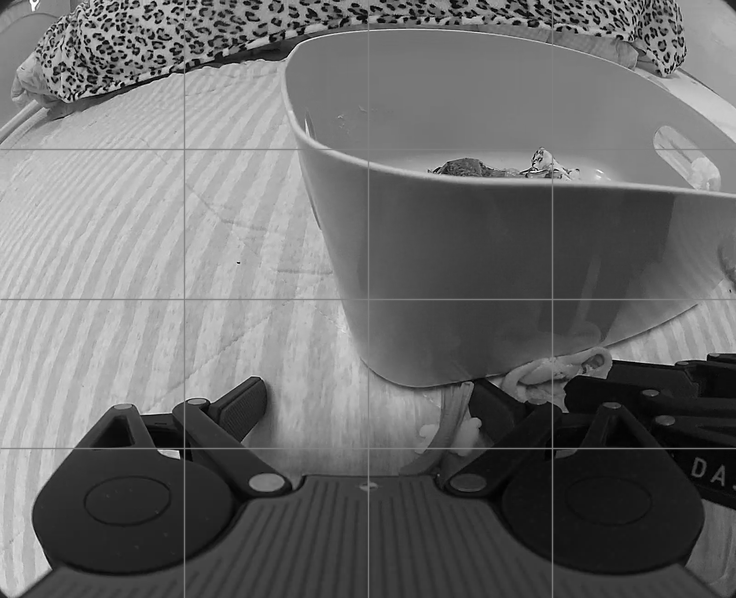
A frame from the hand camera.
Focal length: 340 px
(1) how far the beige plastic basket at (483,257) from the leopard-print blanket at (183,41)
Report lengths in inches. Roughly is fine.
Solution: 26
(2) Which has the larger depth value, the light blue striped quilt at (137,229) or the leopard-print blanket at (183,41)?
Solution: leopard-print blanket
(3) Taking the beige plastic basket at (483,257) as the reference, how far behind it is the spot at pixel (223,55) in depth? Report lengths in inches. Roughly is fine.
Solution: 15
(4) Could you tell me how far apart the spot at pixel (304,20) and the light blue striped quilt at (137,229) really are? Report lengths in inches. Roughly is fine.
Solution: 18
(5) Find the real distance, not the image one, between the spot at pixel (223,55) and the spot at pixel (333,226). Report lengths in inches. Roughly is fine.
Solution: 24
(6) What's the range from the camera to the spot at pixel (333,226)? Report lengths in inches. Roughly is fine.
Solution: 3
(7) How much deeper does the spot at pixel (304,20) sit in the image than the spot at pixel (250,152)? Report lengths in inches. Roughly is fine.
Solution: 6
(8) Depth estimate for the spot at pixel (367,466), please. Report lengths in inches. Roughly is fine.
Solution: 5
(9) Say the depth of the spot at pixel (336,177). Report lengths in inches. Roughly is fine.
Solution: 3
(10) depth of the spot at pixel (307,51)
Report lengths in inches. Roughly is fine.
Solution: 6
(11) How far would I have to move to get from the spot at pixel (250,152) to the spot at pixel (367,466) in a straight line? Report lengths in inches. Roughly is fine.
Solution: 10
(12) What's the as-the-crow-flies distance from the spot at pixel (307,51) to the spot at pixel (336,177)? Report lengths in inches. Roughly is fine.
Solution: 6
